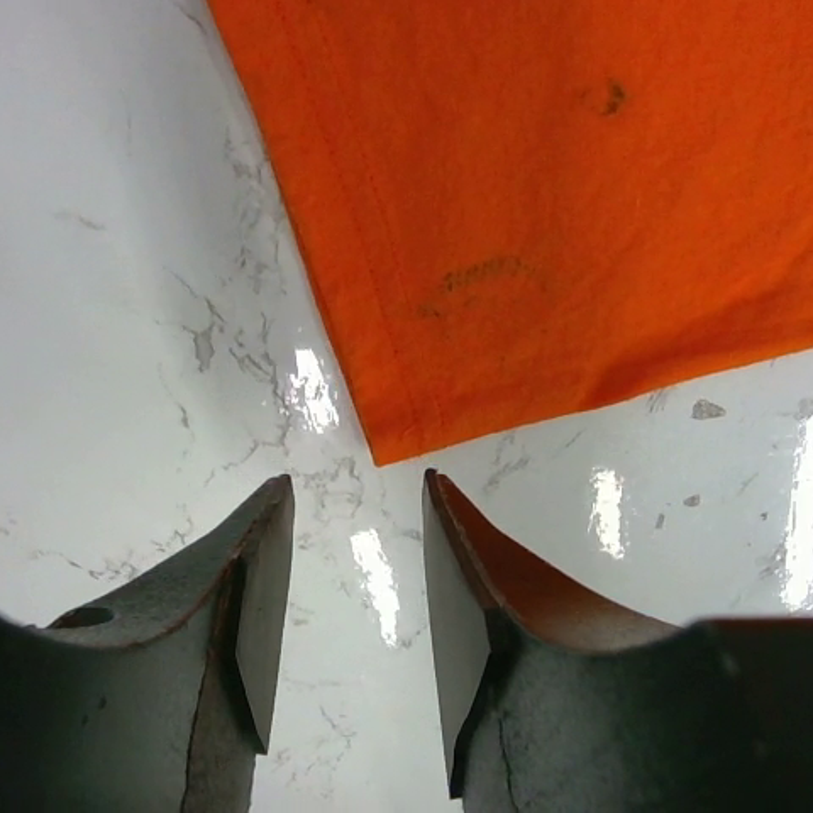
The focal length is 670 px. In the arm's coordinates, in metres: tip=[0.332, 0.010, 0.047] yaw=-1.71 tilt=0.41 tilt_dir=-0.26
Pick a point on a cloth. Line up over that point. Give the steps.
Cloth: pixel (564, 204)
Where the gripper would land: (348, 412)
Gap right in the image: about 0.053 m
Gap up in the image: about 0.056 m
Image right, in the arm's axes = (cos(yaw), sin(yaw)) = (cos(-1.71), sin(-1.71)) = (-0.139, -0.990)
Image up, in the arm's axes = (-sin(yaw), cos(yaw)) = (0.990, -0.139)
Move = gap right * image right + gap up * image up = 0.053 * (-0.139, -0.990) + 0.056 * (0.990, -0.139) = (0.048, -0.060) m
Goal = tip + move = (0.332, 0.010) + (0.048, -0.060) = (0.380, -0.050) m
Length of the move = sqrt(0.048^2 + (-0.060)^2) = 0.077 m
Lined up before the move (within 0.02 m)? 0.077 >= 0.02, so no
